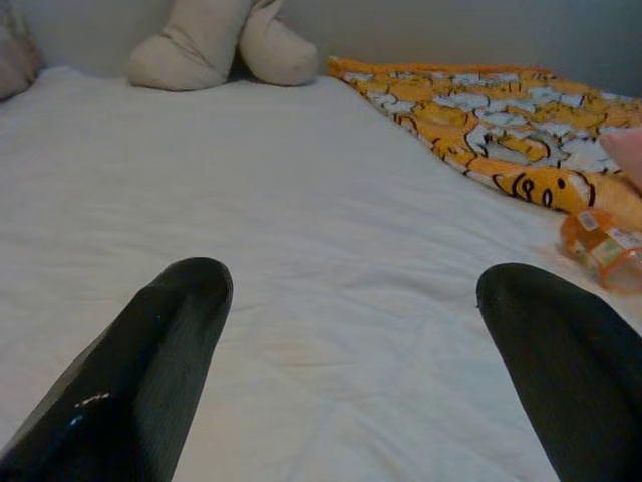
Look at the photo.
Estimate how far from the lens the surface at (x=469, y=365) is. (in cm) -> 31 centimeters
Which one is farther, camera-wise: the surface at (x=329, y=349) or the bottle at (x=602, y=246)? -> The bottle at (x=602, y=246)
depth from camera for the surface at (x=564, y=368)
(in cm) -> 7 centimeters
Tell which is farther away: the surface at (x=40, y=299) or the surface at (x=288, y=179). -> The surface at (x=288, y=179)
From the viewpoint of this shot, is the surface at (x=495, y=198) under 30 centimeters away? (Y/N) -> N
distance from camera to the surface at (x=144, y=176)? (in cm) -> 57 centimeters
